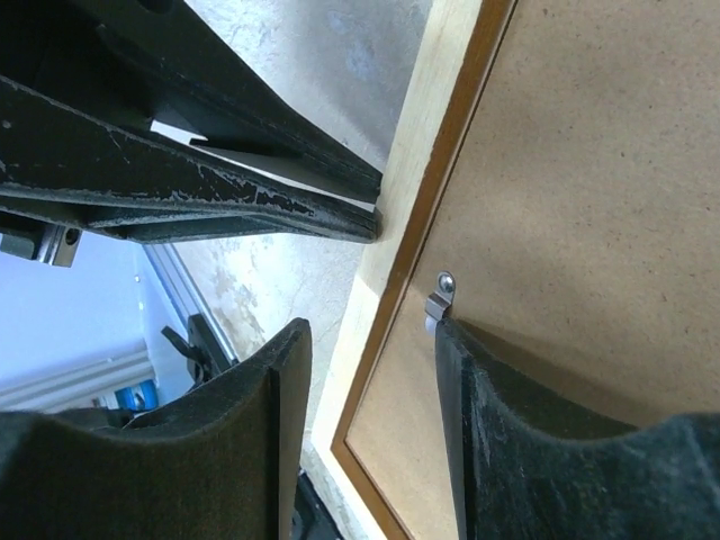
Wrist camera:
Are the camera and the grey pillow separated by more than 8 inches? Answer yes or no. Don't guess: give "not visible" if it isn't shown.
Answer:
not visible
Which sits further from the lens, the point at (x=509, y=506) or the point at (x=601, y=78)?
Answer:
The point at (x=601, y=78)
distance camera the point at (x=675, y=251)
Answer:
3.6 inches
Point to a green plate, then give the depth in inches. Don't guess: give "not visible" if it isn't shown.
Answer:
not visible
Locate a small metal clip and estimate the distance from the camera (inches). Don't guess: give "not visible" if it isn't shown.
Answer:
(x=441, y=295), 5.9 inches
